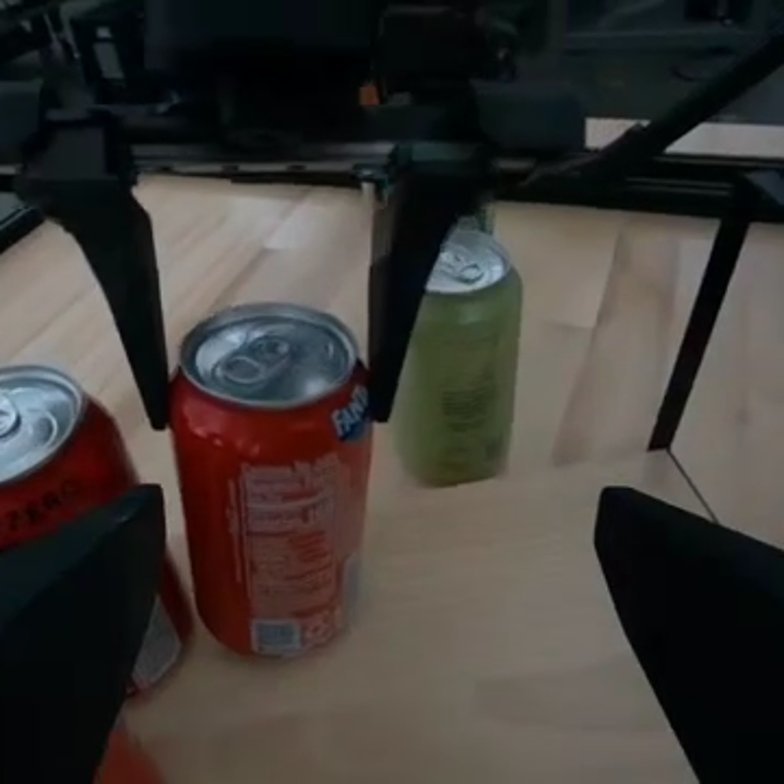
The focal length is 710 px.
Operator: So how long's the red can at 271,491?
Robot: 0.125 m, roughly.
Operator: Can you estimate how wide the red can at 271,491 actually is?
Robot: About 0.057 m.
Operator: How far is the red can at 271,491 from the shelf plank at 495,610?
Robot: About 0.131 m, straight-line.
